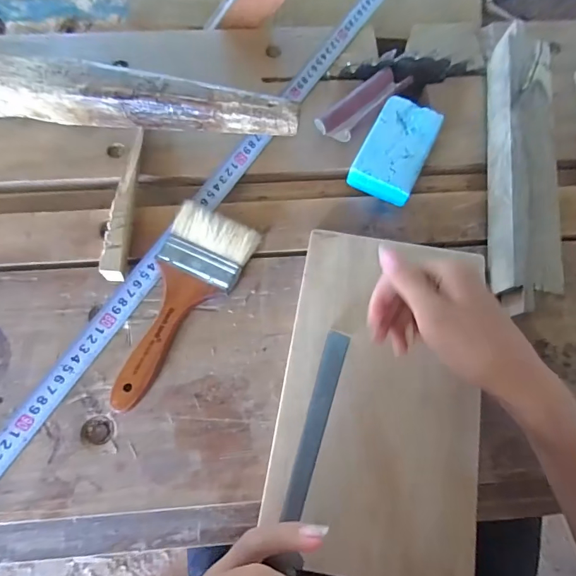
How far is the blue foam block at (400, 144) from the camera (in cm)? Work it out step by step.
Edge pixels: (416, 103), (373, 196)
Actual span parallel to the image plane ~ 10.1 cm
Span in pixels = sqrt((416 - 373)**2 + (196 - 103)**2) = 102 px
Focal length ~ 390 px
Depth = focal length * actual span / span in pixels = 390 * 10.1 / 102 = 38.6 cm
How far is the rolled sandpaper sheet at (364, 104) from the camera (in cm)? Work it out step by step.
Edge pixels: (330, 137), (411, 76)
Actual span parallel to the image plane ~ 10.4 cm
Span in pixels = sqrt((411 - 330)**2 + (137 - 76)**2) = 101 px
Depth = focal length * actual span / span in pixels = 390 * 10.4 / 101 = 40.2 cm
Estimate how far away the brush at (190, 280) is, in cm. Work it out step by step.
Edge pixels: (225, 216), (126, 411)
Actual span parallel to the image plane ~ 19.0 cm
Span in pixels = sqrt((225 - 126)**2 + (411 - 216)**2) = 219 px
Depth = focal length * actual span / span in pixels = 390 * 19.0 / 219 = 33.8 cm
